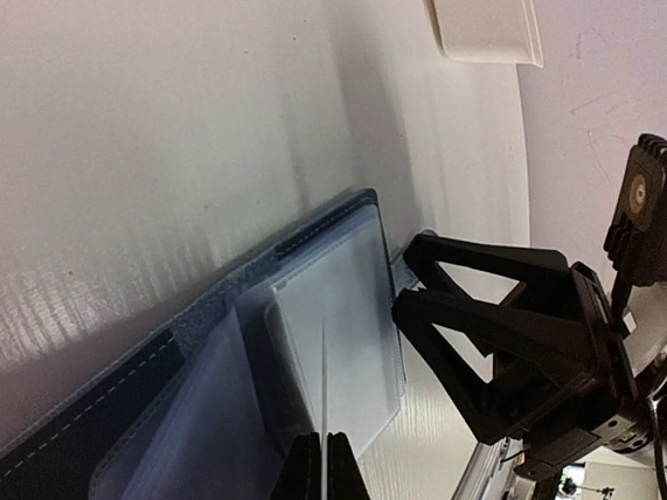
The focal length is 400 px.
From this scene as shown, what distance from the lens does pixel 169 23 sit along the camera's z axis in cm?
8.3

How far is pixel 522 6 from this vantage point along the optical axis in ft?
0.63

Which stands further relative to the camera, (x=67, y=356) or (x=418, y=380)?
(x=418, y=380)

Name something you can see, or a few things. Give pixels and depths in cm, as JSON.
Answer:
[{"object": "open blue folding card holder", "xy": [62, 465], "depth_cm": 6.3}]

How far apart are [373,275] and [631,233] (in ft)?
0.36

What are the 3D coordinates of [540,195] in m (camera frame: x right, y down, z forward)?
(0.358, -0.093, 0.623)

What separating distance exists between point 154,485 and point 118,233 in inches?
2.46

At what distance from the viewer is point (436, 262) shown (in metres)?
0.19

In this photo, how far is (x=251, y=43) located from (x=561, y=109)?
61.8cm

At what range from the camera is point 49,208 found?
6.4cm

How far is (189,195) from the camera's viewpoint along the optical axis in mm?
93

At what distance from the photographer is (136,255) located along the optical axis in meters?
0.08

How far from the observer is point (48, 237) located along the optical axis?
0.212 feet

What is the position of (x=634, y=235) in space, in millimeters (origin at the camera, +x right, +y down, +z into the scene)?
(120, -5, 128)

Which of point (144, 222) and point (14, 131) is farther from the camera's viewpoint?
point (144, 222)

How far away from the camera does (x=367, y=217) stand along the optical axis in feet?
0.49

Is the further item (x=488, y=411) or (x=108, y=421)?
(x=488, y=411)

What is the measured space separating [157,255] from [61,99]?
42 millimetres
